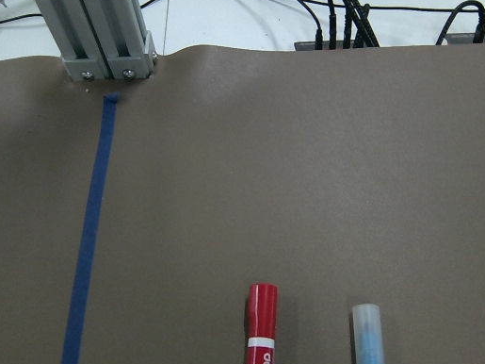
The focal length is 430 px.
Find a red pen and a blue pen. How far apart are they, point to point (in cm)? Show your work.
Red pen: at (262, 307), depth ≈ 25.3 cm
Blue pen: at (366, 314), depth ≈ 25.2 cm
Difference in the image plane ≈ 6.1 cm
Depth difference = 25.3 - 25.2 = 0.1 cm
Distance = √(difference in the image plane² + depth difference²) = √(6.1² + 0.1²) = 6.1 cm
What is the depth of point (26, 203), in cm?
30.5
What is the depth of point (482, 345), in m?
0.252
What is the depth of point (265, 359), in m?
0.238
